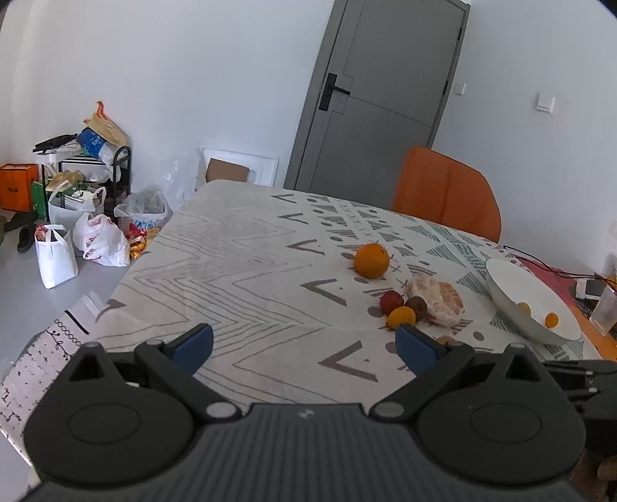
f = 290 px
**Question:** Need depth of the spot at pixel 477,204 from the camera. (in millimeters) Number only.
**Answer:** 867

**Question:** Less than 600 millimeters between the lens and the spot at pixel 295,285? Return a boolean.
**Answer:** true

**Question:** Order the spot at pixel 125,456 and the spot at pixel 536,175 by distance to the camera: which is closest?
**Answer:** spot at pixel 125,456

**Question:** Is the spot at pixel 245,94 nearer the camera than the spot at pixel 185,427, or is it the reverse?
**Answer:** spot at pixel 185,427

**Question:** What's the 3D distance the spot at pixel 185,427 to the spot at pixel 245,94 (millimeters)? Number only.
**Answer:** 1699

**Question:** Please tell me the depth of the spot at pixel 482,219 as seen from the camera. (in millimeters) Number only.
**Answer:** 863

